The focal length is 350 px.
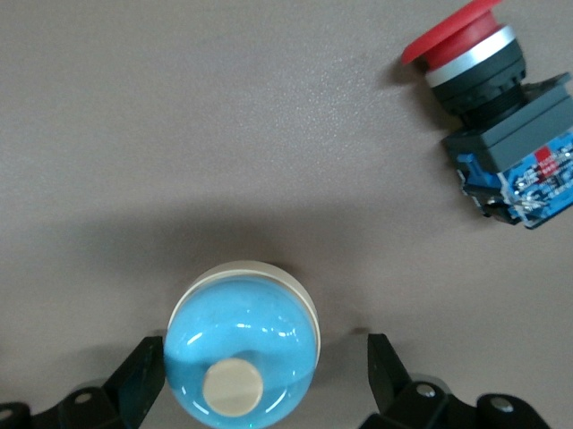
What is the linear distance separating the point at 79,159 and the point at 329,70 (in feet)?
0.36

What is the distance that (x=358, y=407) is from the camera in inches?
6.30

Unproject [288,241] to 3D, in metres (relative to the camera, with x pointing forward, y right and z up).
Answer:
(0.149, 0.000, -0.011)

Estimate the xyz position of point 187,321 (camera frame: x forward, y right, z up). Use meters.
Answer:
(0.123, -0.036, -0.038)

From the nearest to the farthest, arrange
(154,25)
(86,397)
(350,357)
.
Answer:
1. (86,397)
2. (154,25)
3. (350,357)

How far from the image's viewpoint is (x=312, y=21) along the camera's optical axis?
0.448ft

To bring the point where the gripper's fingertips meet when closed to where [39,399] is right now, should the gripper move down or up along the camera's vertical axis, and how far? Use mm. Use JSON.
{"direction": "down", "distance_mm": 25}

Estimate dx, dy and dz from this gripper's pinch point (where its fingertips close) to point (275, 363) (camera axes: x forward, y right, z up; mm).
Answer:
(-44, 6, 9)

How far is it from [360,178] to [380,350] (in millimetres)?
69

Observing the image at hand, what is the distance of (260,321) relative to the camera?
0.397ft

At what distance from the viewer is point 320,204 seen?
0.481 ft

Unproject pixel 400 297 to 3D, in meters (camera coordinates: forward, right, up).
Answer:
(0.153, 0.050, -0.036)

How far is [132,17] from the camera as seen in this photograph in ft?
0.45

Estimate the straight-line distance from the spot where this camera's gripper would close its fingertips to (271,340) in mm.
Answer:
47

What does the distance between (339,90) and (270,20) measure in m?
0.04

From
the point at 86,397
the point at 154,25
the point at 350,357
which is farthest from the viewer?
the point at 350,357

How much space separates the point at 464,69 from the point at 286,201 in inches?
3.14

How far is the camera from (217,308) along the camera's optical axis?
0.12 metres

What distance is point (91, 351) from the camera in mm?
154

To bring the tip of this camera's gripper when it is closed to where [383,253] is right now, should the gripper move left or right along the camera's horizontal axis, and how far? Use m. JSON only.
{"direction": "right", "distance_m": 0.052}

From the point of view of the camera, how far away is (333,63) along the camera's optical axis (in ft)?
0.46

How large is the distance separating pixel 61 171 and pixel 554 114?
0.19 m

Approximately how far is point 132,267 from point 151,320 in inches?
0.99

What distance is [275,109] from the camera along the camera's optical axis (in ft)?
0.46

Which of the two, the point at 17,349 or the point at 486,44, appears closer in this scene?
the point at 486,44

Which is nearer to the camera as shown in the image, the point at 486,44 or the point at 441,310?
the point at 486,44
